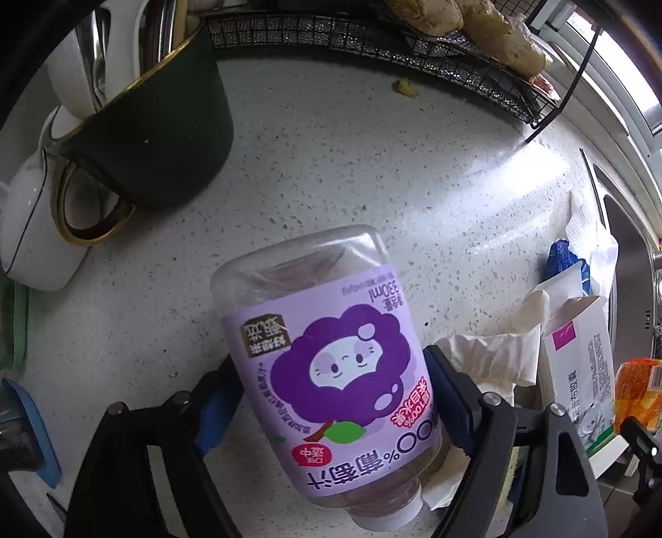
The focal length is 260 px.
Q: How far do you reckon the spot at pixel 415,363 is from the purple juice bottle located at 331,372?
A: ~2.8 cm
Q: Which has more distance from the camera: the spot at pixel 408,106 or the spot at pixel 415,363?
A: the spot at pixel 408,106
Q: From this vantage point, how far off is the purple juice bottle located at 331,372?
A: ~6.9 cm
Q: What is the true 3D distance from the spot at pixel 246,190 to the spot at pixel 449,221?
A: ~11.6 cm
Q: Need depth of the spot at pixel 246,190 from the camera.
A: ~12.4 cm
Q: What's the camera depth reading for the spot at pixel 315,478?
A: ~6.4 cm
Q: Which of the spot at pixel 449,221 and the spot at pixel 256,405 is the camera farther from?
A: the spot at pixel 449,221
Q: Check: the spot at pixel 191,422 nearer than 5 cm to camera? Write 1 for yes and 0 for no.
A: 0
